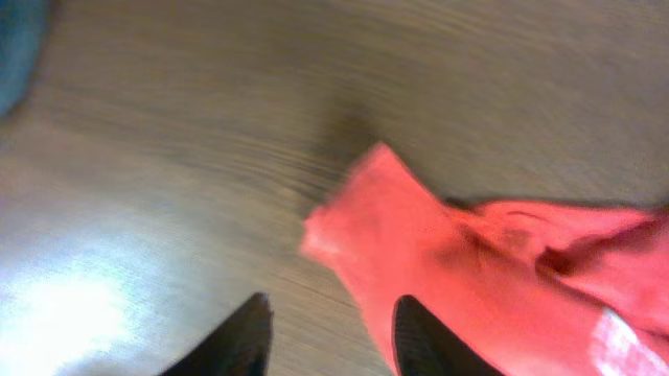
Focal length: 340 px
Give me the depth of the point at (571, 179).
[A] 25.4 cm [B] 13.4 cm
A
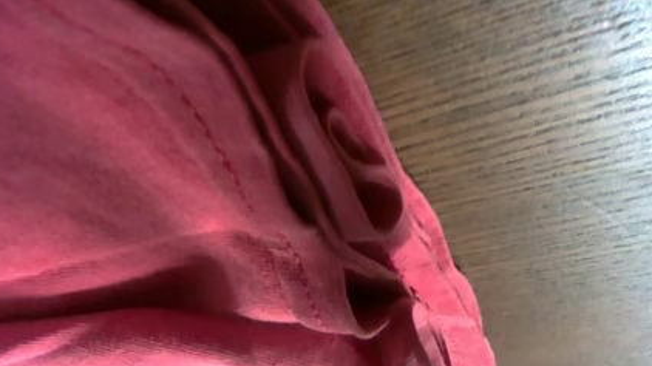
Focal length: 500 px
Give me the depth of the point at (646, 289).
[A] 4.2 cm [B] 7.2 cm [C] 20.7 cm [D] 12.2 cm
D
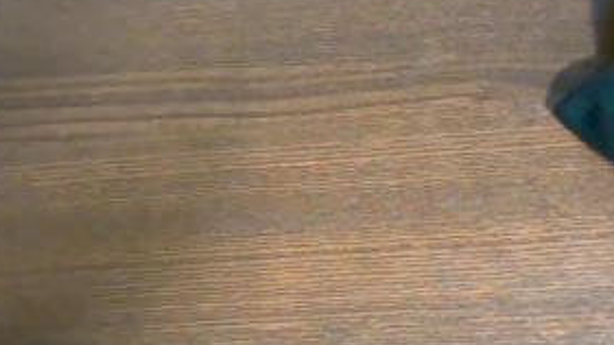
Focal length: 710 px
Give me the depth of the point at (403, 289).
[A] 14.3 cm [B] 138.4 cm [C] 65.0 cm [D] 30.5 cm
D
